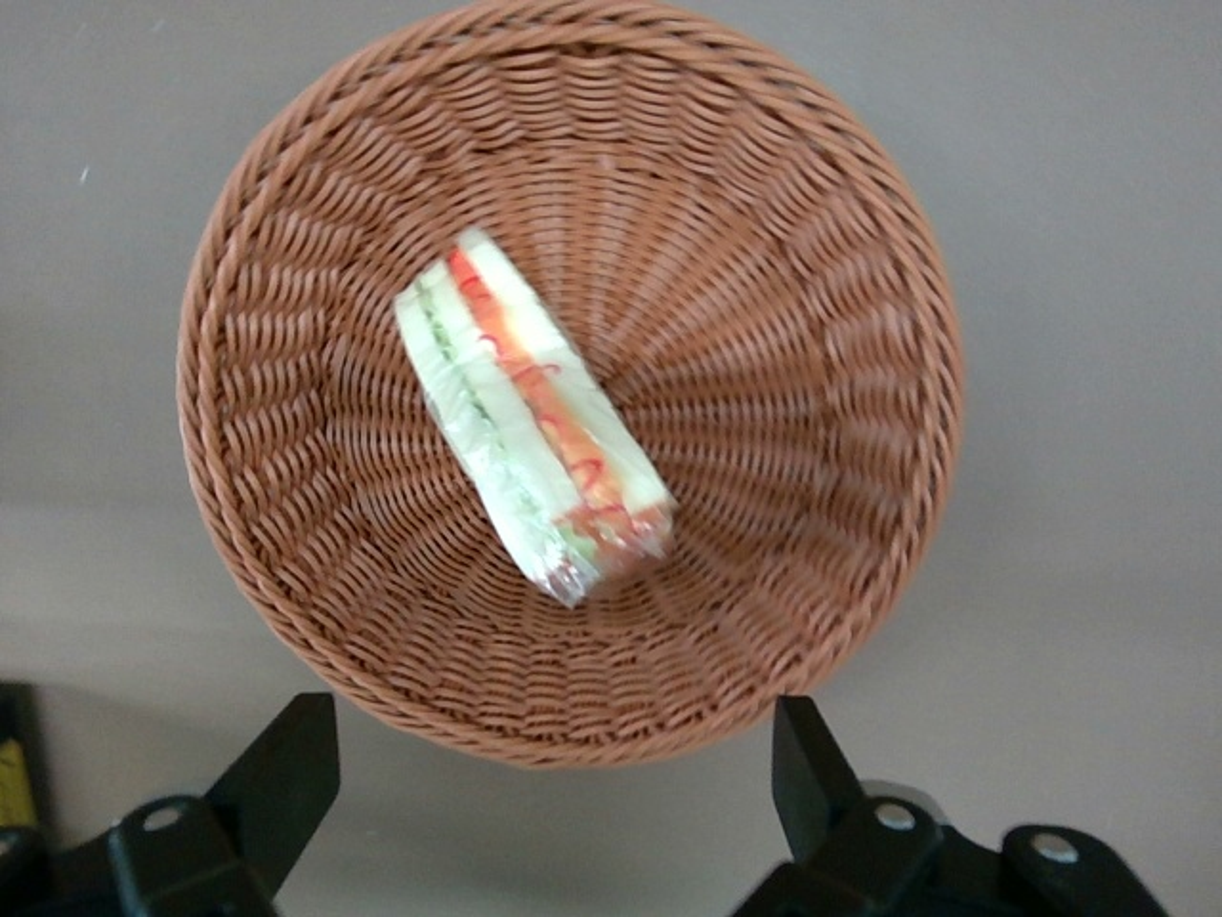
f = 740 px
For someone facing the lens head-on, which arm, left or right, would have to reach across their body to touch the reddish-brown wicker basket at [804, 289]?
right
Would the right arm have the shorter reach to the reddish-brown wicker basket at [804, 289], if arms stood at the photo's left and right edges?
yes
